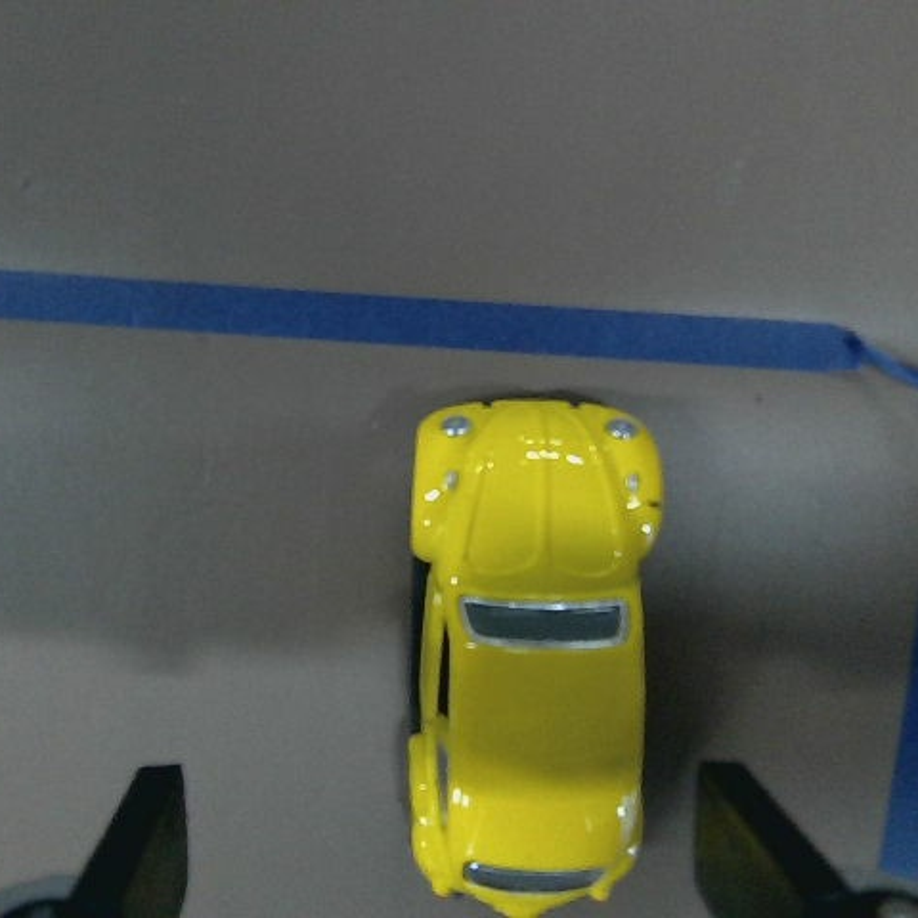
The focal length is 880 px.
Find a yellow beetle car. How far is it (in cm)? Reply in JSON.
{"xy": [538, 492], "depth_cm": 16.6}
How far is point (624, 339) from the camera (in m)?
0.184
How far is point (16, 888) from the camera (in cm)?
20.2
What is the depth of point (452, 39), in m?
0.176
